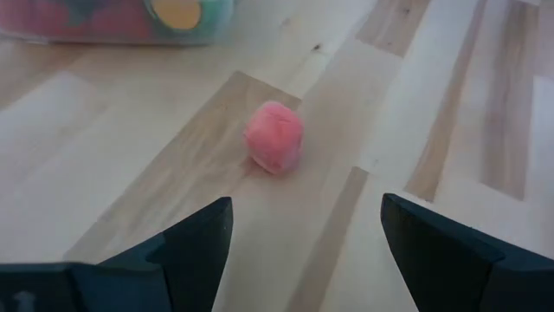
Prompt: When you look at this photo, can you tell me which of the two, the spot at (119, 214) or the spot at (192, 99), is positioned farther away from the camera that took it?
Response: the spot at (192, 99)

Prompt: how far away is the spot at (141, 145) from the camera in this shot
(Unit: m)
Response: 0.147 m

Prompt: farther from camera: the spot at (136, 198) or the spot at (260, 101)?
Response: the spot at (260, 101)

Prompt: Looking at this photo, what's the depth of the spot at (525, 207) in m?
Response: 0.145 m

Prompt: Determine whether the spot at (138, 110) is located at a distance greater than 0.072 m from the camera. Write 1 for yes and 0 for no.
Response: 1

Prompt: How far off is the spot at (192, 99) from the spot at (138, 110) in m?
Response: 0.030 m

